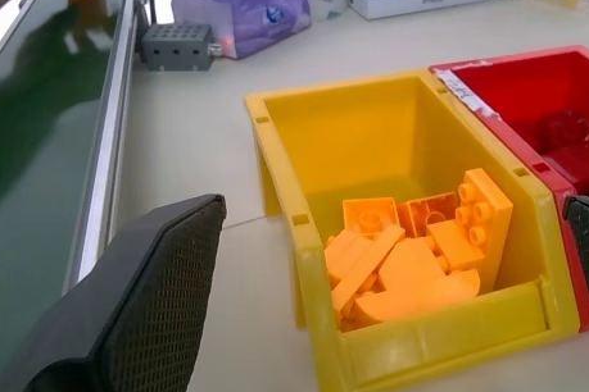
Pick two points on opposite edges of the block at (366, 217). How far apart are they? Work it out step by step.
Real span ≈ 3.0 cm
Edge pixels: (344, 219), (397, 216)
Span in the image = √((397 − 344)² + (219 − 216)²) = 53 px
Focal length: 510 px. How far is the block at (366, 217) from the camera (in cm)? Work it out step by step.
Depth = focal length × real span / span in the image = 510 × 3.0 / 53 = 28.9 cm
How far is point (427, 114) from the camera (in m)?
0.31
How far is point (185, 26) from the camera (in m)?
0.50
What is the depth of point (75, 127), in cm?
28.1
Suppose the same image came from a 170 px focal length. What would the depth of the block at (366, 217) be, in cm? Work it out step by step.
Depth = focal length × real span / span in the image = 170 × 3.0 / 53 = 9.6 cm
